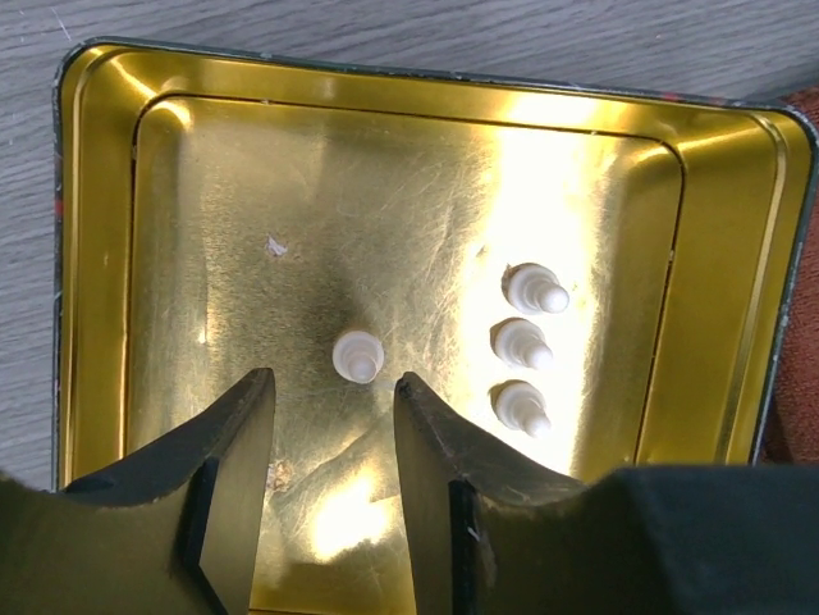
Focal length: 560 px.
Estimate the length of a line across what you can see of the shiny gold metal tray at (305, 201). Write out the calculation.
Physical size ≈ 16.6 cm
Opposite edges: (59, 312), (769, 383)
Apparent size = √((769 - 59)² + (383 - 312)²) = 714 px
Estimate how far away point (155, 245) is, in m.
0.174
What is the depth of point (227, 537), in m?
0.087
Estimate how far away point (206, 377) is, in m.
0.180
